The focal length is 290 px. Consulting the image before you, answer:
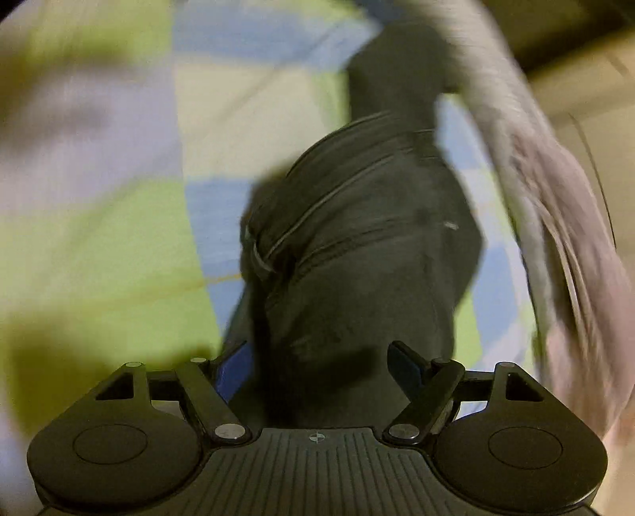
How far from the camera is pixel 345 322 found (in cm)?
12.8

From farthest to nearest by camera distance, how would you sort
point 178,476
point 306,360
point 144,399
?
point 306,360 → point 144,399 → point 178,476

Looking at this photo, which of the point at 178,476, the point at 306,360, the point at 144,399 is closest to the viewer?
the point at 178,476

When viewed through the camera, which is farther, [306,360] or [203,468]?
[306,360]

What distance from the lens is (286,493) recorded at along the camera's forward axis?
4.0 centimetres

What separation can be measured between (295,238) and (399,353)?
0.065 metres

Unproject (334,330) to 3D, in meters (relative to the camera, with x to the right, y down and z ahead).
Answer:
(0.011, 0.024, 0.127)

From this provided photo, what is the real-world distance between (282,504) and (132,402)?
0.047m

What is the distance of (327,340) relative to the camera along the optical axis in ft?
0.417

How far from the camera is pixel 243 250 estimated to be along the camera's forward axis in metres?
0.151

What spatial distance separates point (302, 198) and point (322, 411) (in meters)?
0.097

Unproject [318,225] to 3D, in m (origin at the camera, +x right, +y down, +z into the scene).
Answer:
(0.004, -0.022, 0.128)

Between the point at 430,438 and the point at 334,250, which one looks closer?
the point at 430,438

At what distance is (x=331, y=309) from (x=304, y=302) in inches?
0.47

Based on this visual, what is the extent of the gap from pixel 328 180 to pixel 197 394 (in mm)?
102

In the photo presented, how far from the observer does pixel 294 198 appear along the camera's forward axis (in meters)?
0.128

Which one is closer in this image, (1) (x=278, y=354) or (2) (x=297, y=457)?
(2) (x=297, y=457)

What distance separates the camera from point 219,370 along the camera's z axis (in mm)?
93

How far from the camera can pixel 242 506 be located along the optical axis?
3.6 cm

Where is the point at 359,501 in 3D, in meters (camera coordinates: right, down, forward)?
(0.008, 0.038, 0.038)

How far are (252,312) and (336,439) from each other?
93 millimetres

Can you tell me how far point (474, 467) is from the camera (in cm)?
4.1

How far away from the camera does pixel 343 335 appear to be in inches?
5.02
